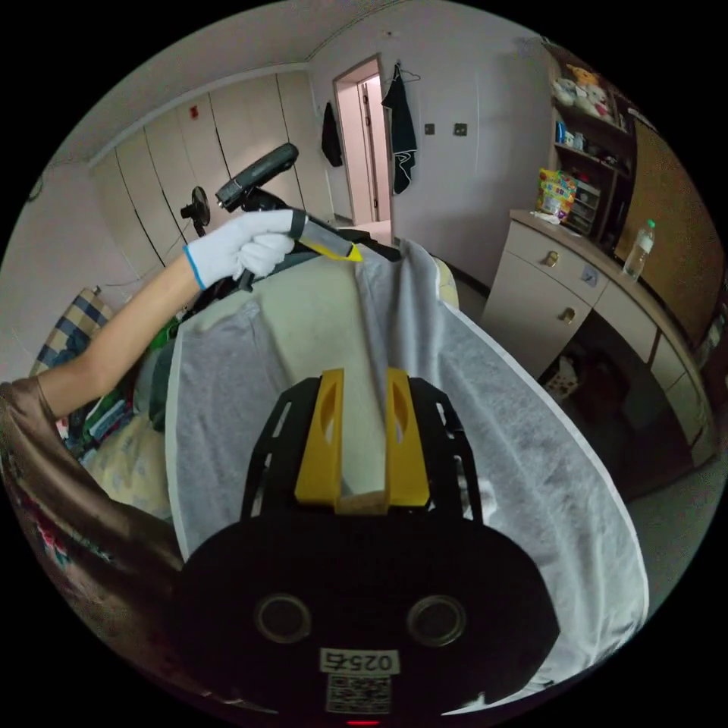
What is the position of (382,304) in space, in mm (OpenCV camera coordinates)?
(24, -94, 288)

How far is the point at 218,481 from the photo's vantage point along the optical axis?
0.168 meters

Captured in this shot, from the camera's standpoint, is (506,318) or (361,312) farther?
(506,318)

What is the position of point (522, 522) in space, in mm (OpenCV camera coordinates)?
(136, 129, 124)

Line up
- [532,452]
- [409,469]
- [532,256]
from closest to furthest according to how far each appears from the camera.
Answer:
[409,469]
[532,452]
[532,256]

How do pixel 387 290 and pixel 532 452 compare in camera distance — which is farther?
pixel 387 290

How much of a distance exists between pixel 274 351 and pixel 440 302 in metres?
0.236

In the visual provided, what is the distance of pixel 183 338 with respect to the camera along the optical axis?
0.976 feet

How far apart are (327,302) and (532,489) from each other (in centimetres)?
33.6

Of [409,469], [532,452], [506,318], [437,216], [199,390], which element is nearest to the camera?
[409,469]

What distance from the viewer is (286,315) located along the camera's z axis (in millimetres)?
296

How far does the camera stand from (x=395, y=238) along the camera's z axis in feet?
6.403

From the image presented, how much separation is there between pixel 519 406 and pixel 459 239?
1634 millimetres

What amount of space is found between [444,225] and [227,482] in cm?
188.7

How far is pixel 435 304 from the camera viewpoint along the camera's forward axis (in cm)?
27.5

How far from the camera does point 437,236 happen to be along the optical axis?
4.877 ft

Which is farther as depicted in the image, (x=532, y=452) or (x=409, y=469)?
(x=532, y=452)

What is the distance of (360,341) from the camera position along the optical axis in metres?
0.252

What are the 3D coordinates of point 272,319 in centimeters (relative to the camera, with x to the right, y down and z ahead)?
(-13.8, -7.8, 29.4)

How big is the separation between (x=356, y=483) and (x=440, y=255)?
1.911m

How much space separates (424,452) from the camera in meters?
0.072

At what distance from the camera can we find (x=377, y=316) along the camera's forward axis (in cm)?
27.5

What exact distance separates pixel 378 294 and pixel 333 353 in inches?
4.82
